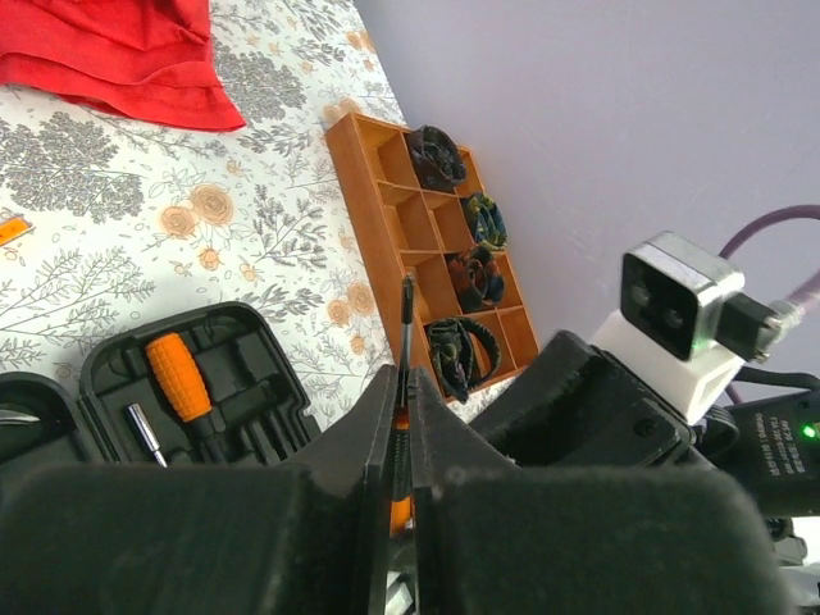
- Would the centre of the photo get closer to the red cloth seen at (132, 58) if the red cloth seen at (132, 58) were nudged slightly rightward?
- yes
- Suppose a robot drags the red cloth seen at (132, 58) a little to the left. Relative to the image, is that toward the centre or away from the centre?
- away from the centre
